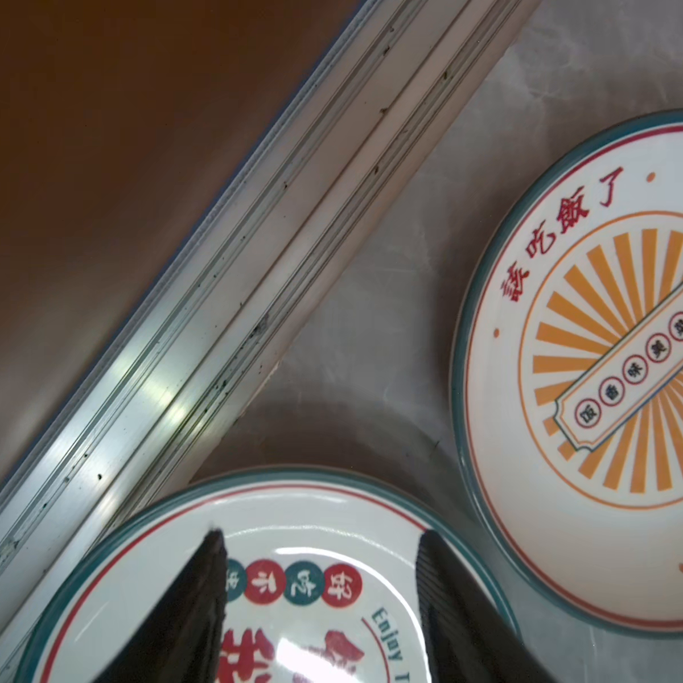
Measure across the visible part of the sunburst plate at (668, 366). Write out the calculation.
True size ≈ 19.7 cm
Edge pixels: (668, 112), (668, 633)
Size in the image = 633 - 112 = 521 px
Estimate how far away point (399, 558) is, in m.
0.158
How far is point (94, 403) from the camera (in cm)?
17.2
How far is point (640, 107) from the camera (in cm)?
17.1
